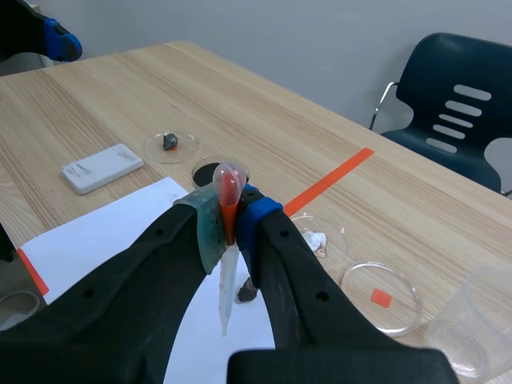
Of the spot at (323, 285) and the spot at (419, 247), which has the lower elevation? spot at (419, 247)
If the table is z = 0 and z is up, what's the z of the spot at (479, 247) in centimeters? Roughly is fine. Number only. 0
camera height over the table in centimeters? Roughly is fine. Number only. 33
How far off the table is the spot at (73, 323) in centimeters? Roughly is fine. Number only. 27
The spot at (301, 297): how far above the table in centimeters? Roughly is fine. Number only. 27
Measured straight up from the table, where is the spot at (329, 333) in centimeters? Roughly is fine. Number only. 28
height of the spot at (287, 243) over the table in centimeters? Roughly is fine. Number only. 26
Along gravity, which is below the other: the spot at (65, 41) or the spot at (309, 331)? spot at (65, 41)
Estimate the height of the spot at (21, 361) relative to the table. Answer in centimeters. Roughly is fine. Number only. 28
